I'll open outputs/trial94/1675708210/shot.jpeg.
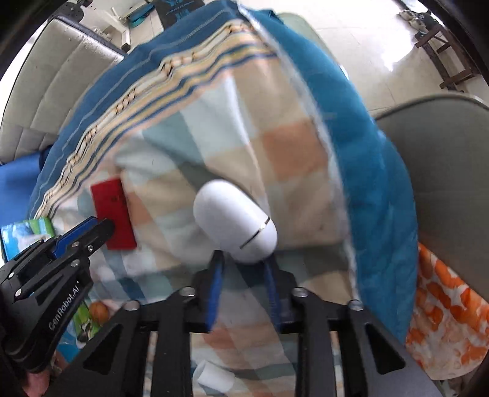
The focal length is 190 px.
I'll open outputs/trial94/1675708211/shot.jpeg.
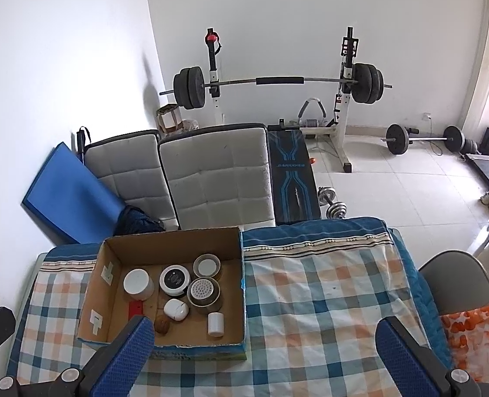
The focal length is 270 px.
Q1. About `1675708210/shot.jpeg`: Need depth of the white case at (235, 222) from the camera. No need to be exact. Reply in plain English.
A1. Its depth is about 92 mm.

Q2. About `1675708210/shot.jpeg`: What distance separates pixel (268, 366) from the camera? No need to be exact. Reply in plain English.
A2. Close to 134 mm.

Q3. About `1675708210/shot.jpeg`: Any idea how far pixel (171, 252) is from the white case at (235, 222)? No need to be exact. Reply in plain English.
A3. The distance is about 62 mm.

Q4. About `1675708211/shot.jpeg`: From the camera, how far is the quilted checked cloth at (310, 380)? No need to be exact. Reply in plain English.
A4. I'd estimate 378 mm.

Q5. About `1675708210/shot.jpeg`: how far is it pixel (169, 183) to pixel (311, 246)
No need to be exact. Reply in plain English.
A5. It comes to 89 mm.

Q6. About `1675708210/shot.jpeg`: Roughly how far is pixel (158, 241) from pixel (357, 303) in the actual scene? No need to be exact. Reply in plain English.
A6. 128 mm

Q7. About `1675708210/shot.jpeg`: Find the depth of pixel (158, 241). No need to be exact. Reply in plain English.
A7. 125 mm.

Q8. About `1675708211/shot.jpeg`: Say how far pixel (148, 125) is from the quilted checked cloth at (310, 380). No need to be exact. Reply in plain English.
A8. Close to 1790 mm.

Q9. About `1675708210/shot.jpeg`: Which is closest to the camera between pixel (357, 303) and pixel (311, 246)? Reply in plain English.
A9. Pixel (357, 303) is closer.

